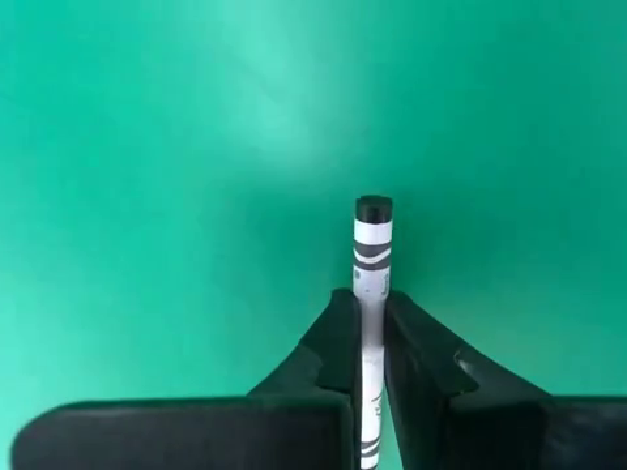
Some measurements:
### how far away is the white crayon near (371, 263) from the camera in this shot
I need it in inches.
3.7 in.

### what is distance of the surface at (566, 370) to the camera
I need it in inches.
4.5 in.

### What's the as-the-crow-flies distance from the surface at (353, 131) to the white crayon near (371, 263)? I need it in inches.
1.4 in.

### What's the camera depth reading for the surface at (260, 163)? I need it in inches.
4.5 in.

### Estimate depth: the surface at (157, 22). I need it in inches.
4.3 in.

